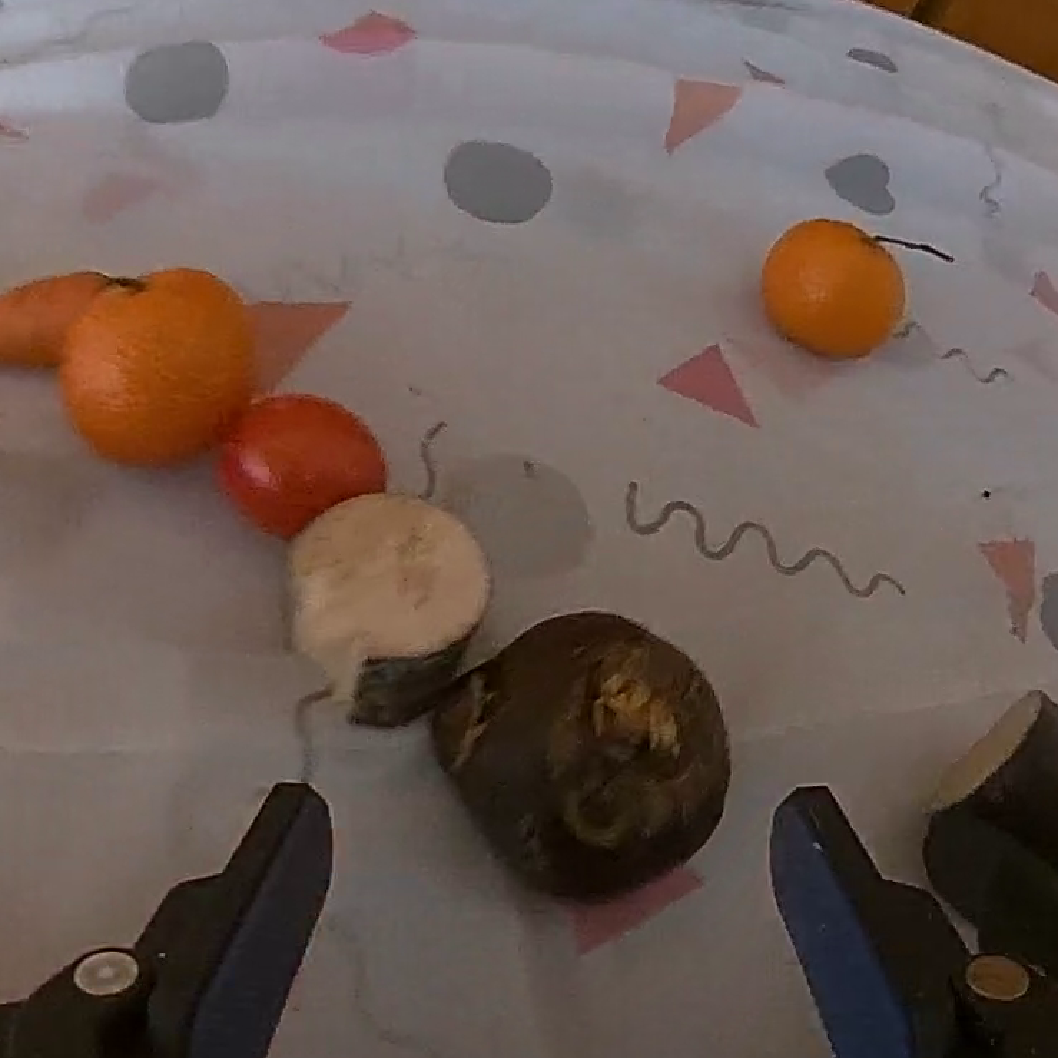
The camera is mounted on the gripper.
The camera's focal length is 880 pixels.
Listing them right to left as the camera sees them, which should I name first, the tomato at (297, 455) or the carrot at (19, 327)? the tomato
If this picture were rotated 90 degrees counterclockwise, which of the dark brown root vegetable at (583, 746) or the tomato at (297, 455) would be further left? the tomato
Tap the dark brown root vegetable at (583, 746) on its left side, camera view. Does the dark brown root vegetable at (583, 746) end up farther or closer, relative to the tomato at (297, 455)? farther
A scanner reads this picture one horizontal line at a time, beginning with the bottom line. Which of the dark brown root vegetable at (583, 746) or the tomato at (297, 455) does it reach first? the dark brown root vegetable
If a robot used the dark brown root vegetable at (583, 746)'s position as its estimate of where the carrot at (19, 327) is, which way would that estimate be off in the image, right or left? right
